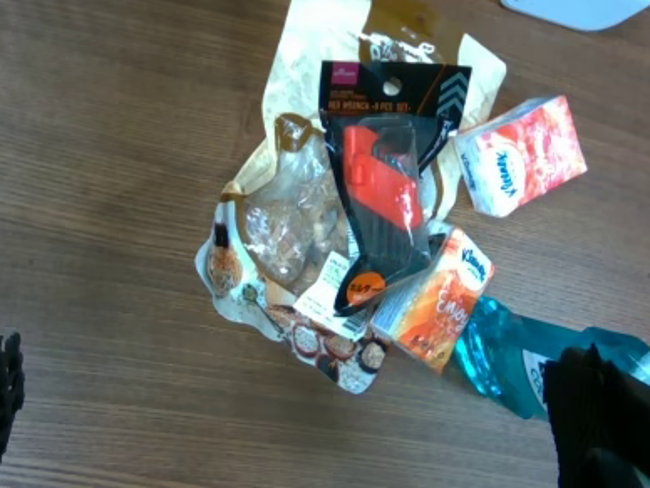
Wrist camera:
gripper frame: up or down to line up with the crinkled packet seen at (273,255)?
Down

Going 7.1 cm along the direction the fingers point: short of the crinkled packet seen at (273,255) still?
Yes

